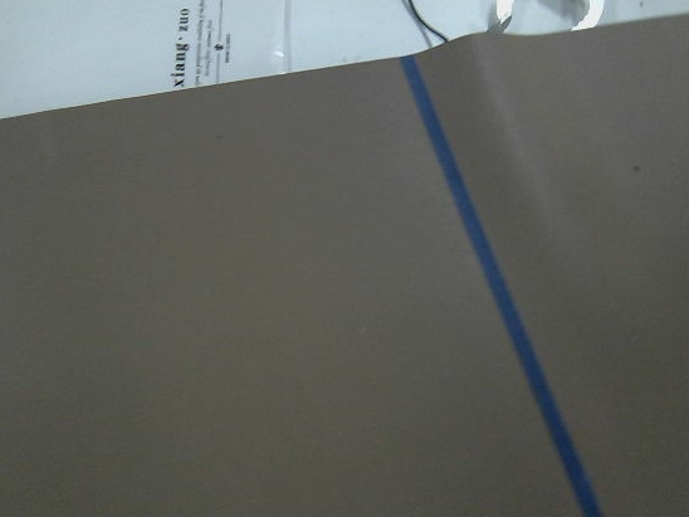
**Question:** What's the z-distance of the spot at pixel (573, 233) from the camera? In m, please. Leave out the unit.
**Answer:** 0.359

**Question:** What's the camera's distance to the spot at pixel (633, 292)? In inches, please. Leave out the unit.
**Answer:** 13.7

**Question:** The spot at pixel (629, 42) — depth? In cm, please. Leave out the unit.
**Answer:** 41.9

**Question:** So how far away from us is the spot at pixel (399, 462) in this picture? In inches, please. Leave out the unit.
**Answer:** 11.8

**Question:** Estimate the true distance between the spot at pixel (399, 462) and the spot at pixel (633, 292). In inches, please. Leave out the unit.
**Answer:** 6.8

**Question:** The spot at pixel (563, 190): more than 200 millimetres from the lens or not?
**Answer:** Yes.

